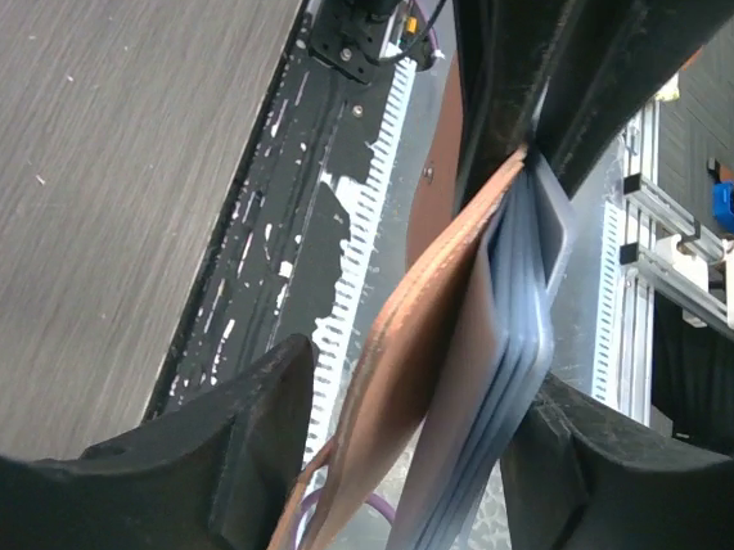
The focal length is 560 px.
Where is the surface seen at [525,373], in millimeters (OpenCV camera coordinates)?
(24, 15, 83)

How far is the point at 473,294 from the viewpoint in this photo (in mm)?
94

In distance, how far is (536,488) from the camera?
0.085m

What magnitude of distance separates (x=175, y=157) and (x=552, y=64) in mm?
382

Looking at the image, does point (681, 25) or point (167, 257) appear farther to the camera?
point (167, 257)

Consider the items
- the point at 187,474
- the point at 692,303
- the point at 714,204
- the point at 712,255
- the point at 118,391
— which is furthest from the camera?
the point at 714,204

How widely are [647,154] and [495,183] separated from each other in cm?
85.1

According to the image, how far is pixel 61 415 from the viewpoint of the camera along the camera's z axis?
35.9 centimetres

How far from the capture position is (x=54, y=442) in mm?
354

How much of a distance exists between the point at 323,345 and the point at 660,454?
1.331 ft

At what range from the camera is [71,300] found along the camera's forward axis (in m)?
0.376

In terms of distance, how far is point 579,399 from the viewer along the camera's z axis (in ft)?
0.312

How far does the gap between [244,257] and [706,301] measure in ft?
2.355

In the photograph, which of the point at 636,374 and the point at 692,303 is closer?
the point at 636,374

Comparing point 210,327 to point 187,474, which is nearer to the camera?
point 187,474

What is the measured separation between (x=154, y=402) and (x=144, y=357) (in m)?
0.032

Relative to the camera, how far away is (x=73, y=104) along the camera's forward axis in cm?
40.1

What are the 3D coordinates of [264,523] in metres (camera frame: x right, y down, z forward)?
(-0.017, 0.041, 0.092)

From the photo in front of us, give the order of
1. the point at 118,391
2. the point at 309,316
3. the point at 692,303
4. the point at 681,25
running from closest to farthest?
the point at 681,25, the point at 118,391, the point at 309,316, the point at 692,303

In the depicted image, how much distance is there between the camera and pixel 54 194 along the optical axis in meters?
0.383

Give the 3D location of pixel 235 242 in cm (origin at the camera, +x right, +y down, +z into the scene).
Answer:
(-10.2, -2.6, 44.5)

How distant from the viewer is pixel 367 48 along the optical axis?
1.807ft

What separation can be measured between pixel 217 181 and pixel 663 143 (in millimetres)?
2761
